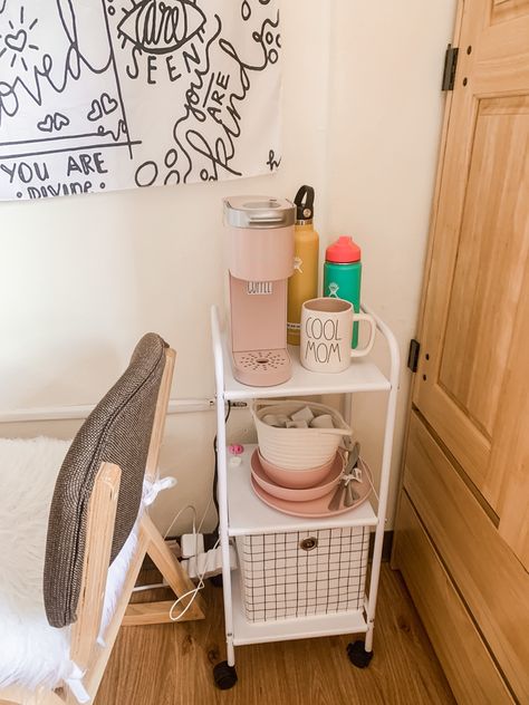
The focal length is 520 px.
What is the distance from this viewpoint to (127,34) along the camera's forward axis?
42.6 inches

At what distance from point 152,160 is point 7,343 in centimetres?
61

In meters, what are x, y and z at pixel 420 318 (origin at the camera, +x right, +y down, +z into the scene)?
(0.41, -0.09, 1.39)

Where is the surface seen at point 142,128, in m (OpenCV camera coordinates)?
(-0.27, -0.49, 1.15)

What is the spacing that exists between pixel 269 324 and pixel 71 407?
671 mm

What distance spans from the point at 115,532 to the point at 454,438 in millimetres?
772

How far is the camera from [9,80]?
1.09 meters

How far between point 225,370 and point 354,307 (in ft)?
1.07

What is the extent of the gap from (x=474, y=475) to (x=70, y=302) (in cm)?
104

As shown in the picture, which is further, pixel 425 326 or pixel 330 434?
pixel 425 326

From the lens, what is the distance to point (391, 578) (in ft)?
5.30

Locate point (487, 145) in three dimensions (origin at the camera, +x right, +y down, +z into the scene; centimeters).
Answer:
(44, -41, 103)

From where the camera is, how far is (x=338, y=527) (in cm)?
118

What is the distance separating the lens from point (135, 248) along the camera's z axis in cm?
129

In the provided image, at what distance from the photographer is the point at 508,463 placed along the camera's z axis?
0.99 metres

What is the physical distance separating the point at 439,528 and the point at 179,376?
78 cm

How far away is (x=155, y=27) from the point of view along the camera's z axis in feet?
3.55

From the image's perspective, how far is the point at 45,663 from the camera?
83 centimetres

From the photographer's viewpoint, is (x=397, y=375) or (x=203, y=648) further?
(x=203, y=648)

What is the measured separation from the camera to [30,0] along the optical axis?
1.04 meters

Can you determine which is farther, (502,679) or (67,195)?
(67,195)
